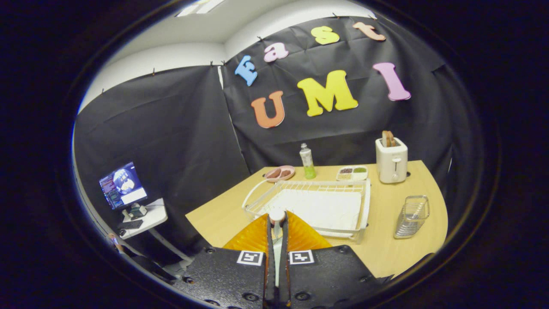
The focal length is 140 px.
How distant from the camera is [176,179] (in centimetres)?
76.4

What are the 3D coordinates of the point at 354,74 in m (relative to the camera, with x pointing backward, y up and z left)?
(-0.627, 0.622, -0.497)

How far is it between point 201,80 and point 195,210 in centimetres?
114.2

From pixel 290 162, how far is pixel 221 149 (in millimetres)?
562

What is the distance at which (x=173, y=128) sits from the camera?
0.752 metres

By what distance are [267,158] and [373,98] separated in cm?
98.2

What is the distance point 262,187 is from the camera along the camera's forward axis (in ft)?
2.428

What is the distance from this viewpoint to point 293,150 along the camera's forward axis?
104.8cm

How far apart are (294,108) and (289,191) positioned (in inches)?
26.40

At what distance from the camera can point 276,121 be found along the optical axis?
3.385 feet

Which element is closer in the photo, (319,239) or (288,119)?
(319,239)

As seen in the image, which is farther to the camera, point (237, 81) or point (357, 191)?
point (237, 81)

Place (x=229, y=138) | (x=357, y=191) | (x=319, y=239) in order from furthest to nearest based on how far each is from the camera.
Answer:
(x=229, y=138)
(x=357, y=191)
(x=319, y=239)

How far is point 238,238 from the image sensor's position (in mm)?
86

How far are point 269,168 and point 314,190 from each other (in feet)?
1.973

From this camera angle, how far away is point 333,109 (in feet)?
2.635

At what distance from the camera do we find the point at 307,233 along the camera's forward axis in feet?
0.308

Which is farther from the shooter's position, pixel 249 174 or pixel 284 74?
pixel 249 174

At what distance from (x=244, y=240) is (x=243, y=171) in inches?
45.68

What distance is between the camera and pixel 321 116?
2.836 ft

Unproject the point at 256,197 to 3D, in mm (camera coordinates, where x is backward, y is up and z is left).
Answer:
(-635, -217, 105)

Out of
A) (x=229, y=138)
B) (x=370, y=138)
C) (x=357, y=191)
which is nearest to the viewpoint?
(x=357, y=191)

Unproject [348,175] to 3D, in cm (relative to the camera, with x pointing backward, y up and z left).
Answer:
(-64.0, -10.6, -35.9)
